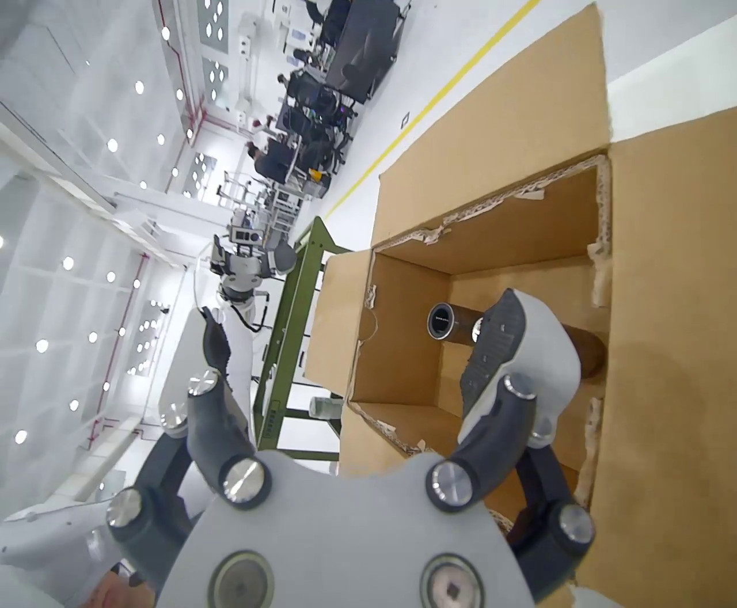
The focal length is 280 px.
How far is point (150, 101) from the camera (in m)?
4.872
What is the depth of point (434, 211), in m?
0.287
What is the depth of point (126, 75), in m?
4.097
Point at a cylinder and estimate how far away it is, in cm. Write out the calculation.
Location: (449, 322)
Edge pixels: (449, 341), (458, 305)
Apparent span = sqrt((458 - 449)^2 + (341 - 305)^2) = 37 px
Physical span ≈ 4.8 cm
Depth = focal length * physical span / apparent span = 280 * 4.8 / 37 = 36.3 cm
